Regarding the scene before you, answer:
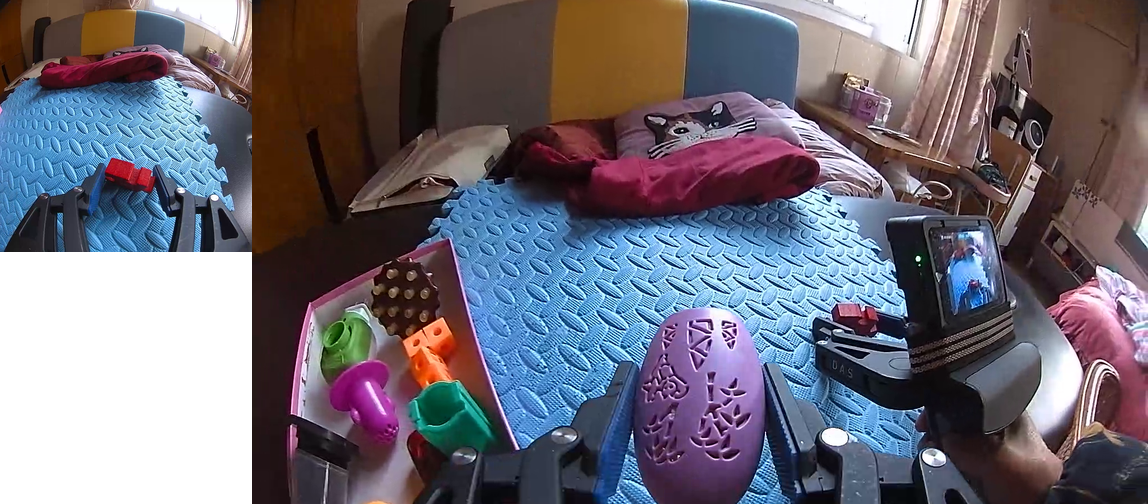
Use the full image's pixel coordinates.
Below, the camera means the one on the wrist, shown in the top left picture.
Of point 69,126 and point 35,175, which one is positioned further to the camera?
point 69,126

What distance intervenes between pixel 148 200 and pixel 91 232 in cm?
6.7

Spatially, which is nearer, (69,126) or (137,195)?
(137,195)

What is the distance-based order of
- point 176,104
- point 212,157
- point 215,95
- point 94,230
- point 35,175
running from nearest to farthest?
point 94,230 → point 35,175 → point 212,157 → point 176,104 → point 215,95

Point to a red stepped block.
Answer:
(130,174)

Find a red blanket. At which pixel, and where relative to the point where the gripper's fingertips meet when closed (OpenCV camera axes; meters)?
(103, 70), offset (-0.054, -0.169, 0.110)

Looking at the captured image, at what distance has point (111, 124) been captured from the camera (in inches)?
6.80

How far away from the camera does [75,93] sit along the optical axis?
0.229 meters

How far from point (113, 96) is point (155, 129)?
10.6 cm

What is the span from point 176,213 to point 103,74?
26.4 centimetres

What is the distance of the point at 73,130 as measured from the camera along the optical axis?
16.0 centimetres

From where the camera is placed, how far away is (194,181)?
118 millimetres

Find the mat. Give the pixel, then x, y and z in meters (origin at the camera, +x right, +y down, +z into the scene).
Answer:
(74, 126), at (-0.077, -0.001, 0.166)

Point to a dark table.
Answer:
(248,174)

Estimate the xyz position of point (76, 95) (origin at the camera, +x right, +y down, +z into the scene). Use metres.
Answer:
(-0.102, -0.064, 0.226)

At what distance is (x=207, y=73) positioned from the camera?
678mm

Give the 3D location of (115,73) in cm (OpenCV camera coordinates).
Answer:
(-2.3, -11.4, 24.2)

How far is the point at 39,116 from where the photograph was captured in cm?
17.8

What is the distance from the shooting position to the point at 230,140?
0.574 ft

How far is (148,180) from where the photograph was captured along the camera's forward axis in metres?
0.088

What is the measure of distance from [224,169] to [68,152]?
22.6 cm
